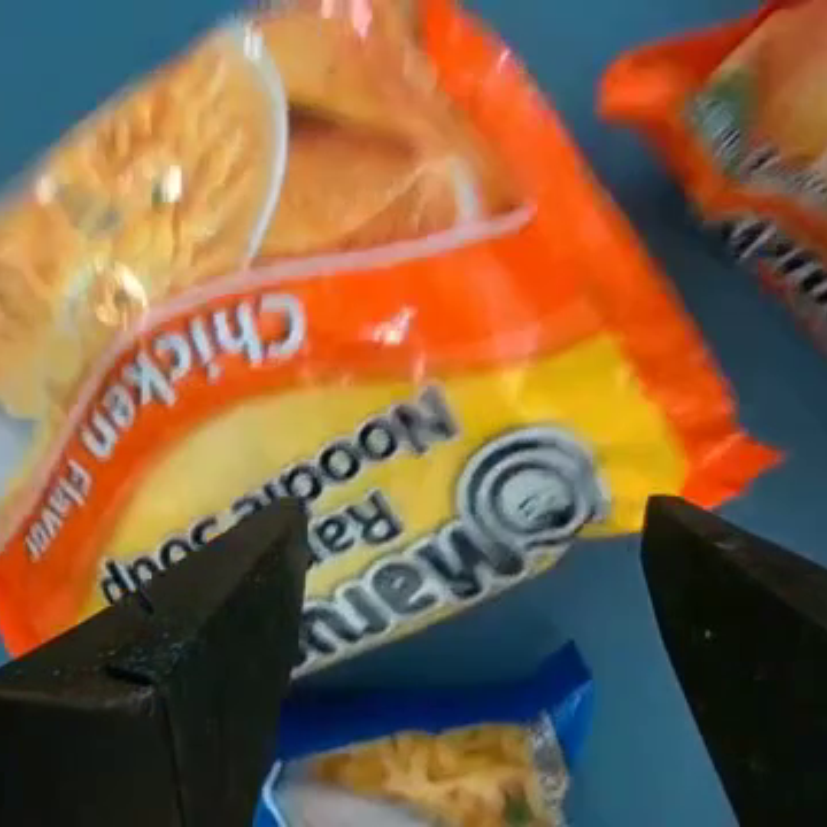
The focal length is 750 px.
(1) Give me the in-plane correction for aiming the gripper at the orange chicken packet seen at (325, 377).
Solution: Left 1 in; up 1 in.
